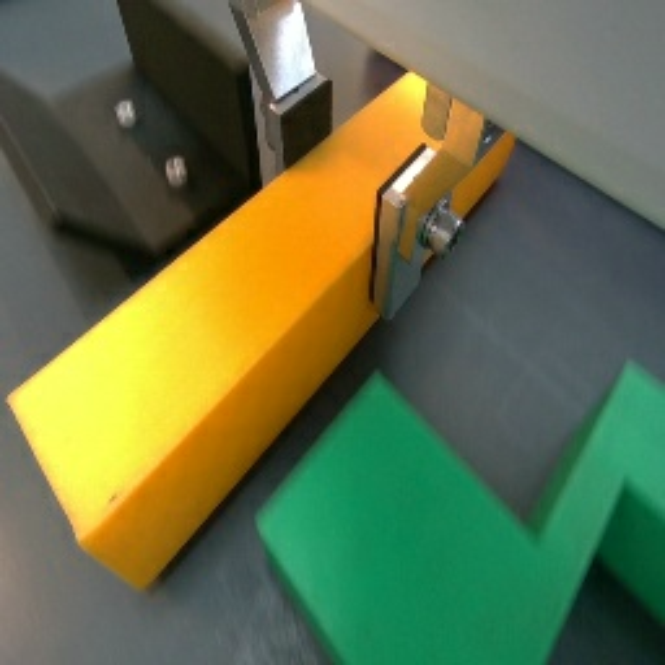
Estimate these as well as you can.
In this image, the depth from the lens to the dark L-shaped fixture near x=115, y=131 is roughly 21 centimeters.
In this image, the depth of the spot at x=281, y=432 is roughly 14 centimeters.
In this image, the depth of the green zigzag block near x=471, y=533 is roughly 9 centimeters.
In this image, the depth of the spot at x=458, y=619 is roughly 9 centimeters.
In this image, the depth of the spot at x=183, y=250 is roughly 18 centimeters.
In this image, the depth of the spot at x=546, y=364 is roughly 15 centimeters.
